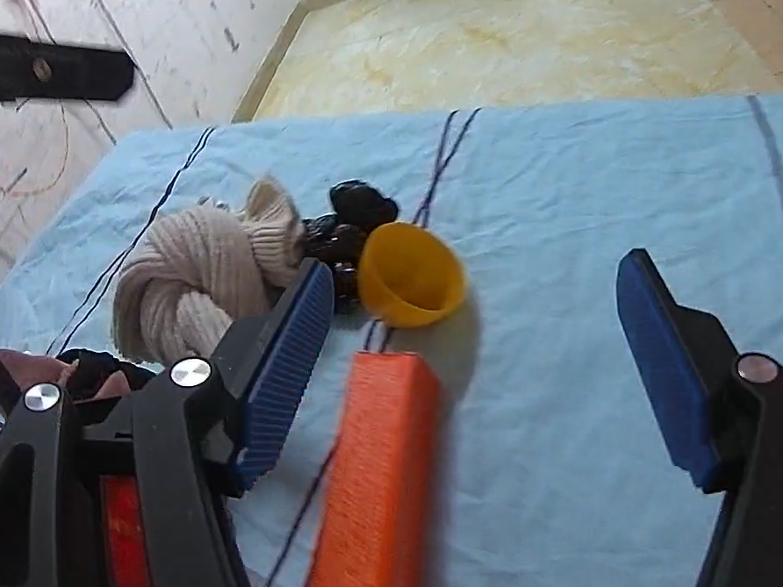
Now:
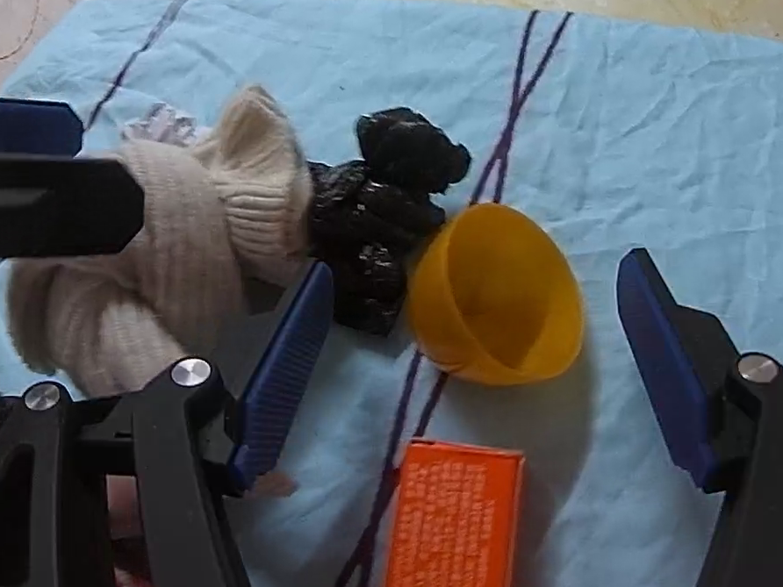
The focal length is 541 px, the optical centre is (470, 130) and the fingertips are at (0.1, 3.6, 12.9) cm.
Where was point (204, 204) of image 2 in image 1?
[237, 234]
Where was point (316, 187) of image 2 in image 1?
[305, 228]
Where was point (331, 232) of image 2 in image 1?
[316, 254]
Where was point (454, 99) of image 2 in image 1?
[398, 176]
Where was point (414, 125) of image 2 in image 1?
[360, 188]
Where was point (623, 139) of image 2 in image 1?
[505, 185]
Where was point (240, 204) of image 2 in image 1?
[259, 235]
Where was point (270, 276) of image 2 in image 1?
[279, 281]
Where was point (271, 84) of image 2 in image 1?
[278, 177]
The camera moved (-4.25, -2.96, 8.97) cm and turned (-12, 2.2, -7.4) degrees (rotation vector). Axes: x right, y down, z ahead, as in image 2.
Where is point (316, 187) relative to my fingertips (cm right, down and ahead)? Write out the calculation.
Same point in image 1: (305, 228)
Lens distortion: small
Without the rotation = (305, 228) rotated by (12, -2.2, 7.4) degrees = (280, 91)
Parallax in y = 91 − 187 = -96 px
Pixels from centre = 91 − 130 = -39 px
Depth = (focal length × move down − pixels from centre × move ahead) ÷ parallax = (541 × (-2.96) − (-39) × 8.97) ÷ (-96) = (-1601.36 − (-349.83)) ÷ (-96) = -1251.53 ÷ (-96) = 13.0 cm
Right of the camera = (x − centre x) × depth ÷ focal length = (316 − 470) × 13.0 ÷ 541 = -3.7 cm
Down from the camera = (y − centre y) × depth ÷ focal length = (187 − 130) × 13.0 ÷ 541 = 1.4 cm
Offset = (right, down, depth) − fingertips = (-3.7, 1.4, 13.0) − (0.1, 3.6, 12.9) = (-3.8, -2.2, 0.1) cm
Between the fingers? no
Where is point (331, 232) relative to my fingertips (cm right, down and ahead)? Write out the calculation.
Same point in image 1: (316, 254)
Lens distortion: small
Without the rotation = (316, 254) rotated by (12, -2.2, 7.4) degrees = (290, 118)
Parallax in y = 118 − 232 = -114 px
Pixels from centre = 118 − 130 = -12 px
Depth = (focal length × move down − pixels from centre × move ahead) ÷ parallax = (541 × (-2.96) − (-12) × 8.97) ÷ (-114) = (-1601.36 − (-107.64)) ÷ (-114) = -1493.72 ÷ (-114) = 13.1 cm
Right of the camera = (x − centre x) × depth ÷ focal length = (331 − 470) × 13.1 ÷ 541 = -3.4 cm
Down from the camera = (y − centre y) × depth ÷ focal length = (232 − 130) × 13.1 ÷ 541 = 2.5 cm
Offset = (right, down, depth) − fingertips = (-3.4, 2.5, 13.1) − (0.1, 3.6, 12.9) = (-3.5, -1.1, 0.2) cm
Between the fingers? maybe
